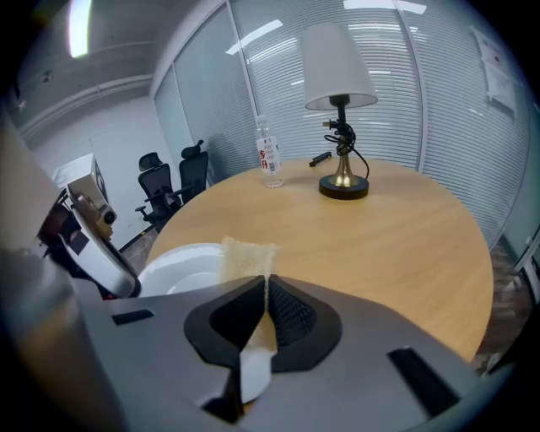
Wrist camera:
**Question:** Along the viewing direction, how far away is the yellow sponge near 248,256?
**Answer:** About 4.7 inches

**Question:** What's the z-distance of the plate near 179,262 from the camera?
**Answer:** About 7.8 inches

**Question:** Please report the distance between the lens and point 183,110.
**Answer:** About 46.8 inches

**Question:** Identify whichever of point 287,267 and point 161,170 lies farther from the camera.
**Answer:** Point 161,170

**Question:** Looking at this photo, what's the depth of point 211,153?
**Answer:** About 54.0 inches

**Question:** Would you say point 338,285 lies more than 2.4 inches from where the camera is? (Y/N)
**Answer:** Y

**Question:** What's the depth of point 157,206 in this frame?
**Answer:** About 51.4 inches

